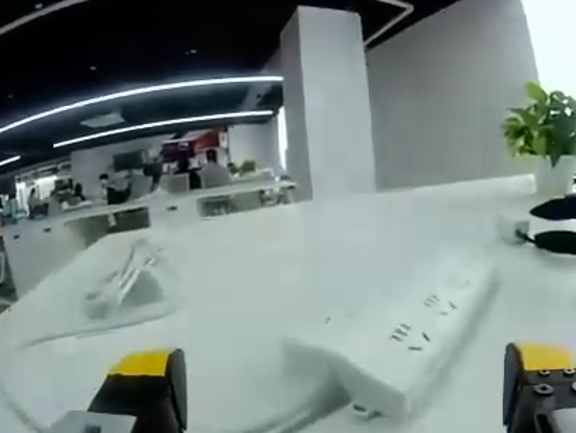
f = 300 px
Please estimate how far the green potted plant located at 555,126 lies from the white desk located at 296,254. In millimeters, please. roughly 816 millimeters
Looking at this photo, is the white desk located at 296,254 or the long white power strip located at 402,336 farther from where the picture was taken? the white desk
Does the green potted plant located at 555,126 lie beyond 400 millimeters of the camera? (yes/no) yes
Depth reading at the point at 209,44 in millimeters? roughly 3471 millimeters
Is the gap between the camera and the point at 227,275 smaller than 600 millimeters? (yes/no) yes
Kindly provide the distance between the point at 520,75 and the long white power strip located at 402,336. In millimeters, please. roughly 2642 millimeters
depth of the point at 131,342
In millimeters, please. roughly 239 millimeters
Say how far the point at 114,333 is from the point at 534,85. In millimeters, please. roughly 1199 millimeters
